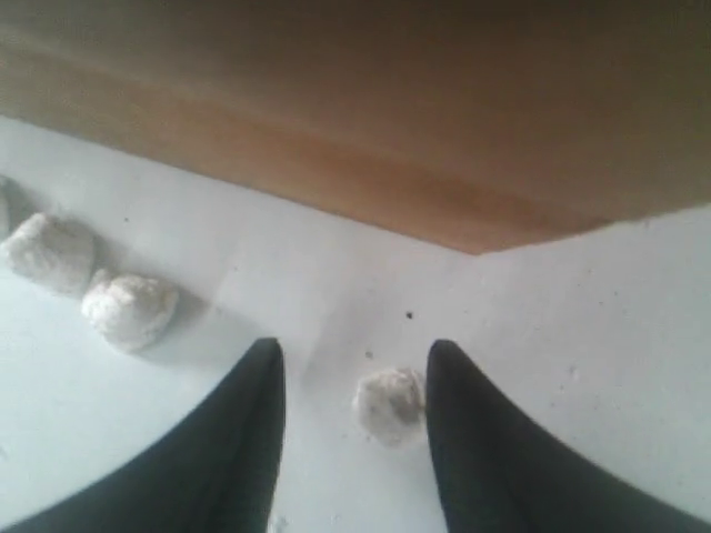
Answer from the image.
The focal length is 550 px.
Depth ordering question: the spot at column 442, row 473 in front of the spot at column 358, row 234 relative to the camera? Answer yes or no. -> yes
Depth ordering question: the spot at column 431, row 398 in front of the spot at column 473, row 285 relative to the camera? Answer yes or no. -> yes
the depth at the spot at column 631, row 480? Measure in inches. Just the number. -> 5.6
Can you estimate how far the spot at column 442, row 473 is from the spot at column 358, row 234? Measure in inches. Just the number. -> 2.6
What's the spatial distance between the spot at column 431, row 398 and the spot at column 138, row 403? Measure in inches. Just the number. -> 3.1
So how far away from us is the spot at column 528, row 335 in this picture? Measure in inches. Just the number. -> 5.7
Would you say the spot at column 138, row 403 sits under 10 in away from the camera? Answer yes or no. -> yes
